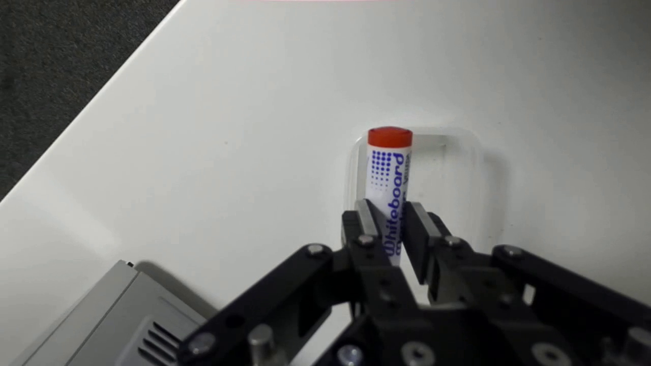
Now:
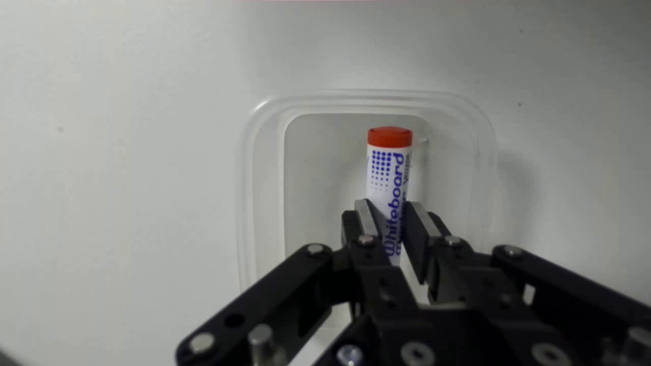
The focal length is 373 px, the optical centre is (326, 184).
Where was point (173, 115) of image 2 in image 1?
[294, 130]
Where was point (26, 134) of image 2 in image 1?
[203, 143]
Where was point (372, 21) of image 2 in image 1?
[416, 73]
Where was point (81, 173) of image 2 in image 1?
[235, 165]
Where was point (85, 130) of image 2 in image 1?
[240, 140]
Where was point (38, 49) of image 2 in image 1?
[216, 93]
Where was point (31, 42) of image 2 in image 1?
[212, 89]
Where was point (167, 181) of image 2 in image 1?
[287, 169]
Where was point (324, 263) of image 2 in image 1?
on the gripper
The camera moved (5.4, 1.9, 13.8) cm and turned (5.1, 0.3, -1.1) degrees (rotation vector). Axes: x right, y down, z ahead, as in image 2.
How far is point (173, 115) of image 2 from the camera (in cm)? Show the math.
Same point in image 1: (294, 130)
Lens distortion: small
With the camera's turn undone = (294, 130) rotated by (-5.1, -0.3, 1.1) degrees = (293, 163)
Shift in x = 293 - 173 = 120 px
Pixels from centre = 293 - 326 = -33 px
Depth = (focal length · move right - pixels from centre · move ahead) / shift = (373 · 5.4 - (-33) · 13.8) / 120 = (2014.2 - (-455.4)) / 120 = 2469.6 / 120 = 20.6 cm
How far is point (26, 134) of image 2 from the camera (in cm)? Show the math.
Same point in image 1: (203, 143)
Lens distortion: small
With the camera's turn undone = (203, 143) rotated by (-5.1, -0.3, 1.1) degrees = (202, 174)
Shift in x = 202 - 26 = 176 px
Pixels from centre = 202 - 326 = -124 px
Depth = (focal length · move right - pixels from centre · move ahead) / shift = (373 · 5.4 - (-124) · 13.8) / 176 = (2014.2 - (-1711.2)) / 176 = 3725.4 / 176 = 21.2 cm
